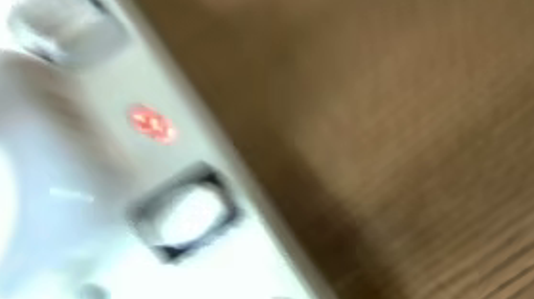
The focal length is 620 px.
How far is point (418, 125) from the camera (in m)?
0.155
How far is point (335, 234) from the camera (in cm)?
15.6
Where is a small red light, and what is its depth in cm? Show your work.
Pixel: (154, 125)
Endpoints: (131, 113), (175, 136)
Size in the image = √((175 − 131)² + (136 − 113)²) = 50 px
Actual size ≈ 1.2 cm
Distance = focal length × actual size ÷ size in the image = 620 × 1.2 ÷ 50 = 14.9 cm
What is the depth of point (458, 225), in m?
0.152
